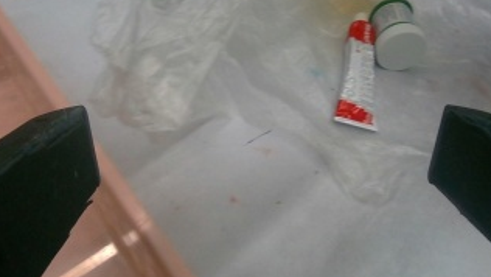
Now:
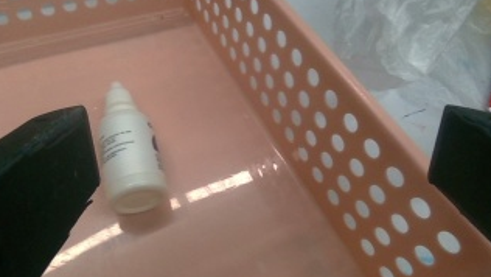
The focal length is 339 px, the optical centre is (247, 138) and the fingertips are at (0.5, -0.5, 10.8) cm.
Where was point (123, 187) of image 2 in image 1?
out of view
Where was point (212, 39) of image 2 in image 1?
[24, 94]
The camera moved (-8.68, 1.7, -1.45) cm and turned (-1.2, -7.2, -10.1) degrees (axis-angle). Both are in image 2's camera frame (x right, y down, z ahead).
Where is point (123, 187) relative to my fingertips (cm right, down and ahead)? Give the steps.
In image 1: out of view, so can't triangulate
Depth: about 16.2 cm
Right of the camera = (x - centre x) * depth / focal length = (123 - 247) * 16.2 / 339 = -5.9 cm
Down from the camera = (y - centre y) * depth / focal length = (187 - 138) * 16.2 / 339 = 2.3 cm
Offset = (right, down, depth) - fingertips = (-5.9, 2.3, 16.2) - (0.5, -0.5, 10.8) = (-6.4, 2.8, 5.4) cm
Is that point where the fingertips would close? no
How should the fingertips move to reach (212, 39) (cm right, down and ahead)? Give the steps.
In image 1: (24, 94)
Lens distortion: small
Without the rotation = (24, 94) rotated by (1.2, 7.2, 10.1) degrees = (90, 58)
Disparity in x = 90 - 212 = -122 px
Pixels from centre = 90 - 247 = -157 px
Depth = (focal length * move right - pixels from centre * move ahead) / disparity = (339 * (-8.68) - (-157) * (-1.45)) / (-122) = (-2942.52 - 227.65) / (-122) = -3170.17 / (-122) = 26.0 cm
Right of the camera = (x - centre x) * depth / focal length = (212 - 247) * 26.0 / 339 = -2.7 cm
Down from the camera = (y - centre y) * depth / focal length = (39 - 138) * 26.0 / 339 = -7.6 cm
Offset = (right, down, depth) - fingertips = (-2.7, -7.6, 26.0) - (0.5, -0.5, 10.8) = (-3.2, -7.1, 15.2) cm
Is that point where the fingertips would close? no
